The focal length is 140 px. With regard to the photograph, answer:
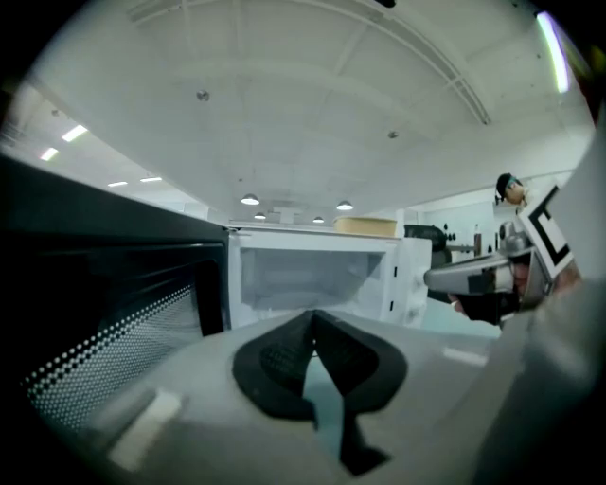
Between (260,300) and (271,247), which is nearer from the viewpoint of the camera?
(271,247)

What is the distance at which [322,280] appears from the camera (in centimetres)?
51.2

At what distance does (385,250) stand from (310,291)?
0.31m

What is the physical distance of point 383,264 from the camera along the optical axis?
0.30m

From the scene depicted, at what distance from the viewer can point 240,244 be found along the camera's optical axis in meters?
0.22

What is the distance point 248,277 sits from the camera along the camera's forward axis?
0.43 metres

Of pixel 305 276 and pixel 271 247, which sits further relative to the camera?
pixel 305 276

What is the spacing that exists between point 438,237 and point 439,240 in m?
0.02

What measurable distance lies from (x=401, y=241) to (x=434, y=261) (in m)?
0.89

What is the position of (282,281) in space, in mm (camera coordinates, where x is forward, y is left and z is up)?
(500, 93, -151)

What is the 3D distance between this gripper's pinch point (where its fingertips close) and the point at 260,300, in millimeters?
370

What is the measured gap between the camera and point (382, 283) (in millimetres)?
295

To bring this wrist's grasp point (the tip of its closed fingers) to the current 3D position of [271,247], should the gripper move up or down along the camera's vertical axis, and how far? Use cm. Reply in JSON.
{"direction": "up", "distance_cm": 4.1}

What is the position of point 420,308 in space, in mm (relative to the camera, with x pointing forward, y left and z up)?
(273, -270, -164)

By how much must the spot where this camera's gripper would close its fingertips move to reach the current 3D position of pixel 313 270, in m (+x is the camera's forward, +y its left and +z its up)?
(0.409, -0.012, -0.059)

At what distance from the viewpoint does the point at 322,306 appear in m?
0.40

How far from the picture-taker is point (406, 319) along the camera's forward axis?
0.886ft

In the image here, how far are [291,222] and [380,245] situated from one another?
20.470ft

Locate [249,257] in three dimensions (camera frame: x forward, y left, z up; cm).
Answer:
(43.1, 18.6, -5.4)

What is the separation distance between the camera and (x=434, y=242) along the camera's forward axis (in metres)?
0.84

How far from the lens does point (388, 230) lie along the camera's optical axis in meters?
0.35

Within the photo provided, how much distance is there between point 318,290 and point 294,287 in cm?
9.0

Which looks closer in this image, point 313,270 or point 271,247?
point 271,247

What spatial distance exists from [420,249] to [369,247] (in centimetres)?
13.8
